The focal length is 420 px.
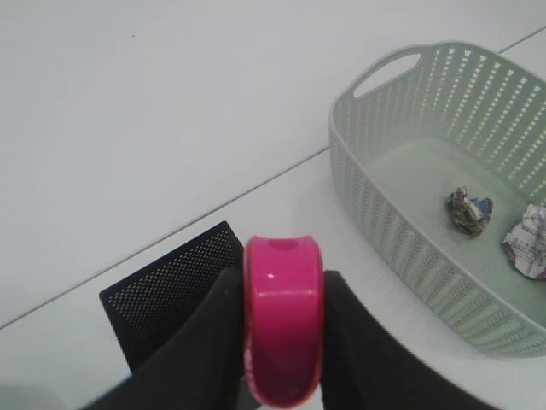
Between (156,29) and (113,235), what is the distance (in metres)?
0.266

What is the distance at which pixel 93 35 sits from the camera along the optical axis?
0.484m

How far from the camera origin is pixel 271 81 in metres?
0.438

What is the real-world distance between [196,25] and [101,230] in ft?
0.897

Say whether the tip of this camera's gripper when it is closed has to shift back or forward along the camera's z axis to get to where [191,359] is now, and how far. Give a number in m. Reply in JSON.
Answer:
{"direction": "back", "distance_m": 0.045}

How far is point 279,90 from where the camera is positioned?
0.430 meters

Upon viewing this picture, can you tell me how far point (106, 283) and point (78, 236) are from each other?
5.1cm

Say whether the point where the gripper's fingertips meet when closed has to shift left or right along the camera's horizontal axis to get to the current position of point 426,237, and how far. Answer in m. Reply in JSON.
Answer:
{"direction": "right", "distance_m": 0.082}

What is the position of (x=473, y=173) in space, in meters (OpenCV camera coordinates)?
(0.172, -0.014, 0.364)

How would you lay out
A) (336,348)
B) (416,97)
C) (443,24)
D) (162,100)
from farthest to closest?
1. (443,24)
2. (162,100)
3. (416,97)
4. (336,348)

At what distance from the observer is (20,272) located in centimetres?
32.6

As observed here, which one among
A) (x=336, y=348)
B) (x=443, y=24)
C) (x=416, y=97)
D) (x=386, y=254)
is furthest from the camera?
(x=443, y=24)

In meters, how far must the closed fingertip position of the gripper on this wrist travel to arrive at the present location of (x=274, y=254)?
0.019

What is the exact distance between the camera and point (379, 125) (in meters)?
0.353

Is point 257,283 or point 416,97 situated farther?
point 416,97

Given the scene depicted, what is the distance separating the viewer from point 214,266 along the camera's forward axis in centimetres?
24.9

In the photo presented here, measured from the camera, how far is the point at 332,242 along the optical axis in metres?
0.335

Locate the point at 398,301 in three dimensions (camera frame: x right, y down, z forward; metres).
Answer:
(0.091, 0.081, 0.308)

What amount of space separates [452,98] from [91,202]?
1.045 feet

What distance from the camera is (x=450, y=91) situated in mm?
354

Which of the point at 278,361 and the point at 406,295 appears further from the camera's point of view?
the point at 406,295

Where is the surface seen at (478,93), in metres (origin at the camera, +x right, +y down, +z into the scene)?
(0.165, -0.078, 0.342)

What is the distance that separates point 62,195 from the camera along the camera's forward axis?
0.365 metres

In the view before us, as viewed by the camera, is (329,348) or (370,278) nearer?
(329,348)

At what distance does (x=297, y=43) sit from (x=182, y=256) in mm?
327

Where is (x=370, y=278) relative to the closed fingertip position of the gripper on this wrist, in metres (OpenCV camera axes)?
(0.070, 0.035, 0.197)

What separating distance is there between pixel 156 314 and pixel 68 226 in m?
0.164
